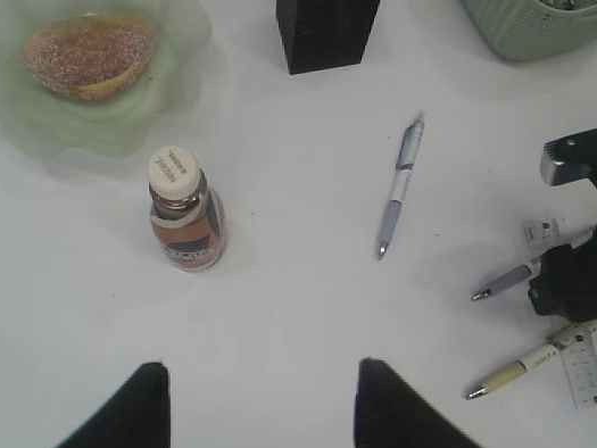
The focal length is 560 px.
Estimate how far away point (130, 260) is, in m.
0.496
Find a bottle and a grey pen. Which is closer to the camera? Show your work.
Bottle: pixel (187, 210), depth ≈ 37.1 cm
Grey pen: pixel (414, 133), depth ≈ 52.0 cm
Compare the depths: 37.1 < 52.0
Closer: bottle
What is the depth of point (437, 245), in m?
0.501
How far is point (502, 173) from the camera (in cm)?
52.0
